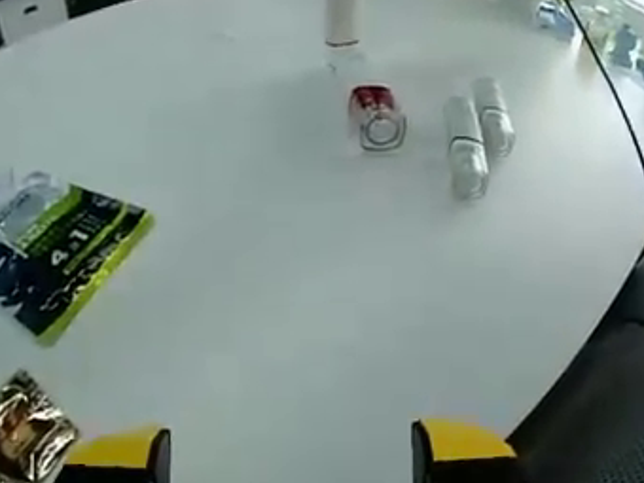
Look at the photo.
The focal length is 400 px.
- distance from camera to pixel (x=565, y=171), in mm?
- about 333mm
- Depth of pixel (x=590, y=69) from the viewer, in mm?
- about 616mm
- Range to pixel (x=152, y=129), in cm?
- about 34.4cm
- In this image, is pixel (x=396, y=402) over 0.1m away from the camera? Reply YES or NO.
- YES
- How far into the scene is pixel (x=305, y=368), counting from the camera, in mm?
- about 193mm
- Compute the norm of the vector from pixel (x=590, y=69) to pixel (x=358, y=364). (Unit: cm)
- about 78.6cm
